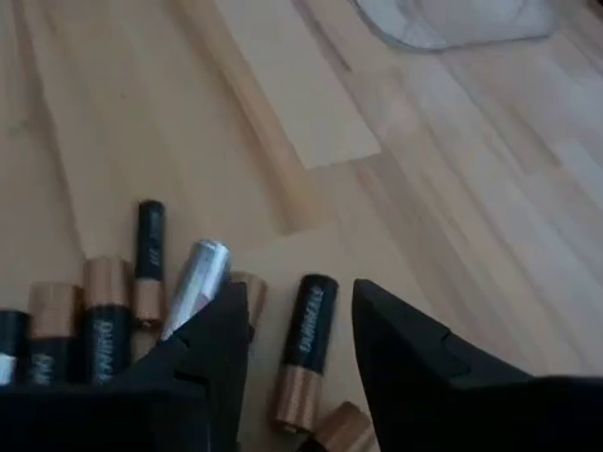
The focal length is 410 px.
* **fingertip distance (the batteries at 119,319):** 0.051 metres
